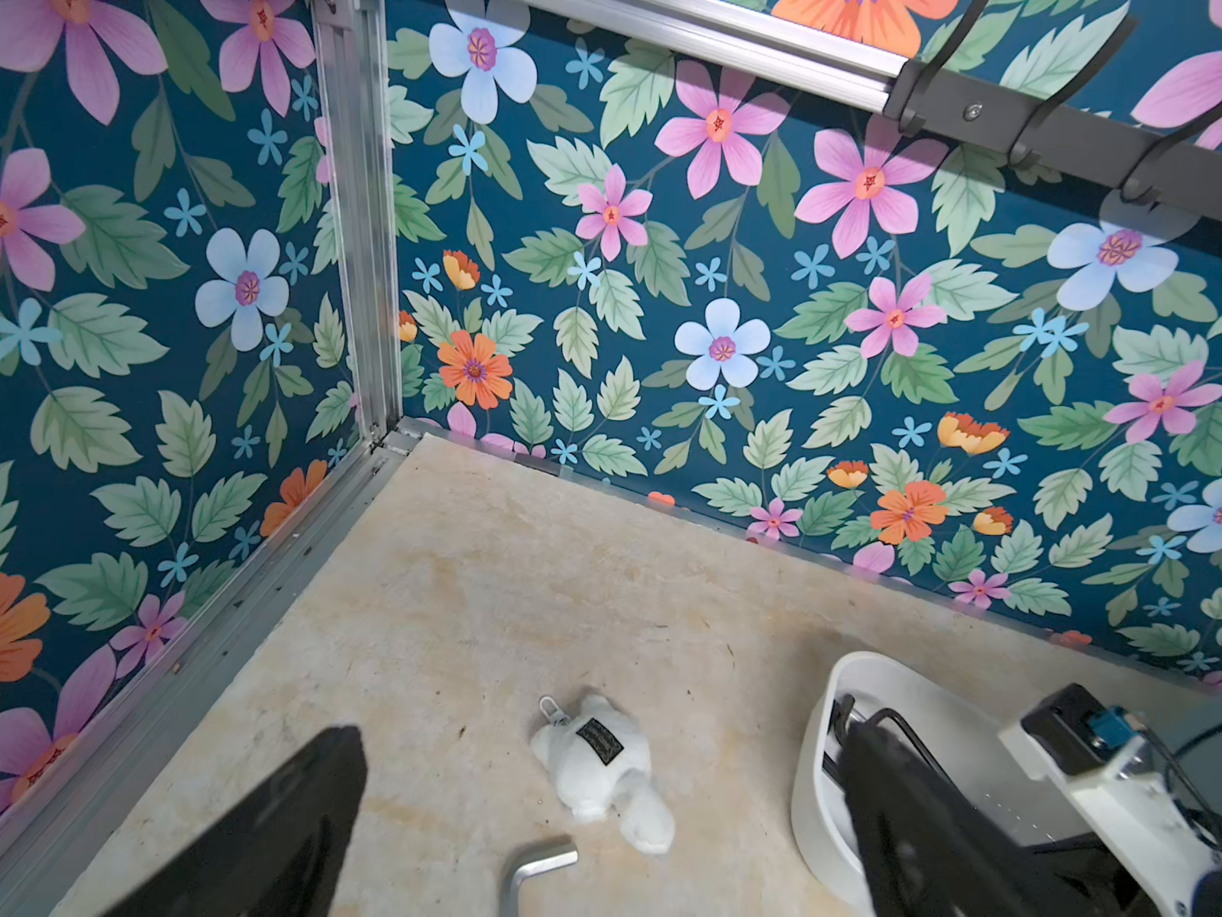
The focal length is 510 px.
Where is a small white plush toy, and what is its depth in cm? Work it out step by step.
Position in the image: (593, 750)
Edge pixels: (560, 799), (649, 750)
Size in the image = √((649 - 560)² + (799 - 750)²) = 102 px
Actual size ≈ 6.5 cm
Depth = focal length · actual size / size in the image = 510 · 6.5 / 102 = 32.5 cm
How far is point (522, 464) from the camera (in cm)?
59.5
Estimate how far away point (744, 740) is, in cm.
41.1
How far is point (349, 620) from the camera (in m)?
0.41
